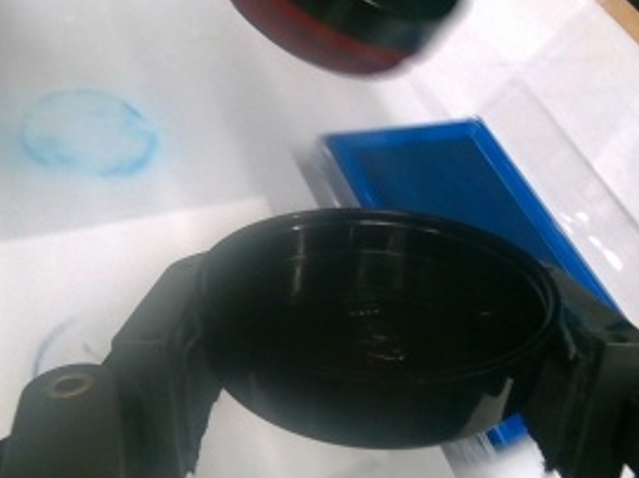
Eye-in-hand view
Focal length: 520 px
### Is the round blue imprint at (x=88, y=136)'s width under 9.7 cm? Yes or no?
yes

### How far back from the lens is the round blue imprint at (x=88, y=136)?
That's 0.195 m.

